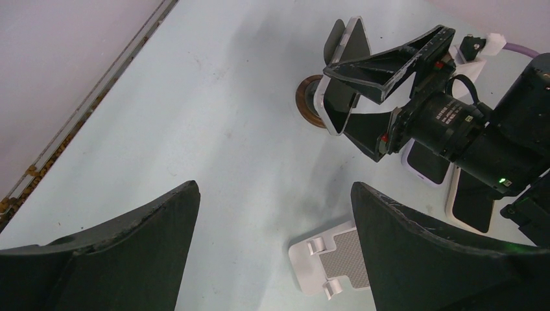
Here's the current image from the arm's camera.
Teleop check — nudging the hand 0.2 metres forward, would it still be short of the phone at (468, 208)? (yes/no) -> no
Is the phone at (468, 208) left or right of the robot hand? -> right
